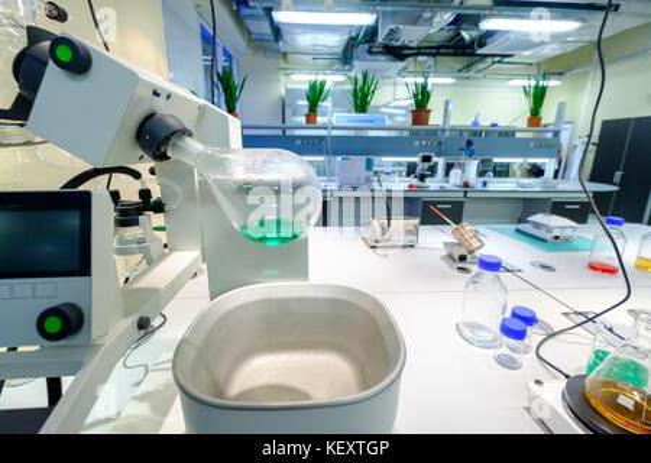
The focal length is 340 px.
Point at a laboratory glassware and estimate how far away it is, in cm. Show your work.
Location: (256, 188)
Endpoints: (171, 141), (316, 220)
Size in pixels = √((316 - 171)² + (220 - 141)²) = 165 px
True size ≈ 19.3 cm
Distance from the camera = focal length · true size / size in pixels = 340 · 19.3 / 165 = 39.8 cm
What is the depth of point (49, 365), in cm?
29.9
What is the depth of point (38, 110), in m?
0.284
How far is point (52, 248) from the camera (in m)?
0.306
